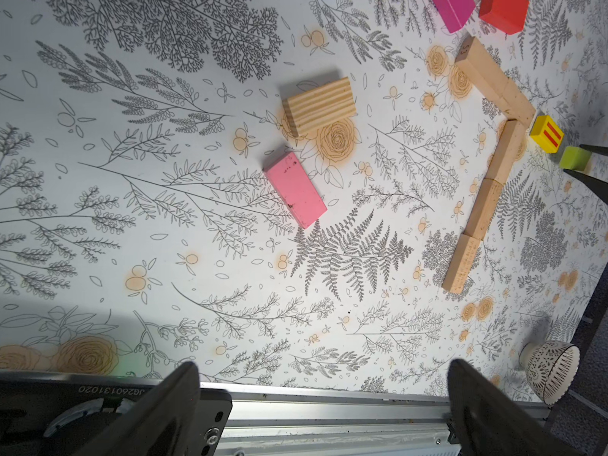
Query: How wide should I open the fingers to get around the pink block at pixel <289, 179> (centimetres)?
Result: Something like 2.8 centimetres.
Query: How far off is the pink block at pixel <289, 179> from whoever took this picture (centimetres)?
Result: Maybe 21.8 centimetres.
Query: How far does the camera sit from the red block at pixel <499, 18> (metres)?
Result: I'd say 0.277 metres.
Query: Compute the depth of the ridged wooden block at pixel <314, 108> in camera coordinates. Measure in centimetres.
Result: Approximately 21.3 centimetres.
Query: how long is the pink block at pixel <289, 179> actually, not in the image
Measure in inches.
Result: My estimate is 2.3 inches.
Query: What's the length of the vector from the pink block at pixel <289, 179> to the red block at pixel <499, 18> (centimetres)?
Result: That's roughly 28.7 centimetres.
